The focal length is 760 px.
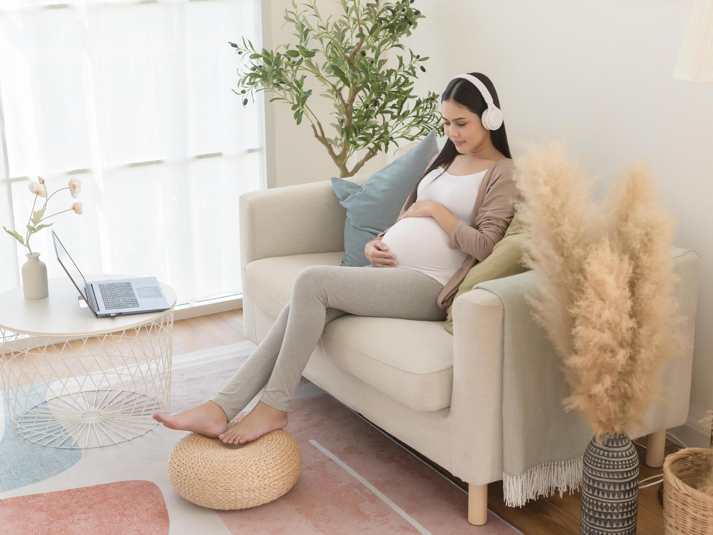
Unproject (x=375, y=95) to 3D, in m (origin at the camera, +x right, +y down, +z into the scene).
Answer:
(0.08, -0.74, 3.25)

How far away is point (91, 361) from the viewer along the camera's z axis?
3158 millimetres

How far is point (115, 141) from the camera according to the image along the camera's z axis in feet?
11.0

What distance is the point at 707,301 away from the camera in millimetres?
2332

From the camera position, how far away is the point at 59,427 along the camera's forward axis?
8.55 feet

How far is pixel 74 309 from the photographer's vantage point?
247 centimetres

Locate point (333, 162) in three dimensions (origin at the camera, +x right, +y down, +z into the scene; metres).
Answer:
(-0.12, -0.55, 3.96)

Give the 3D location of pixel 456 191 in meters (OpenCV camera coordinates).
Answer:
(0.32, -0.25, 2.44)

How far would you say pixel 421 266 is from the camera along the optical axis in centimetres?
241

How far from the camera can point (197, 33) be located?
11.3 feet

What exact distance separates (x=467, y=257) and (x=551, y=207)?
0.72m

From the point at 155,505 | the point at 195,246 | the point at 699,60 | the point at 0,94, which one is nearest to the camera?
the point at 699,60

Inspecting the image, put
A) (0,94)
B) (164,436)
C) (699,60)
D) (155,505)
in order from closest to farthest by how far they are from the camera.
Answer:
(699,60), (155,505), (164,436), (0,94)

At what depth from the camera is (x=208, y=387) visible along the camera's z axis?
292 cm

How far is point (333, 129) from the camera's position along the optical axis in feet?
12.7

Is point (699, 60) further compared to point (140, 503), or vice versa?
point (140, 503)

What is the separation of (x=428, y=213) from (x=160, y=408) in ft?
3.93

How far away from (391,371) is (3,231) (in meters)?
1.95

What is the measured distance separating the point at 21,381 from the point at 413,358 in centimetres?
179

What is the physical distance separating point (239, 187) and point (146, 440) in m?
1.54

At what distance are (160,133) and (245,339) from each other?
3.33ft

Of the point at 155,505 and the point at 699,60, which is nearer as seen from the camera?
the point at 699,60

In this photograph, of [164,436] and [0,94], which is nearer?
[164,436]
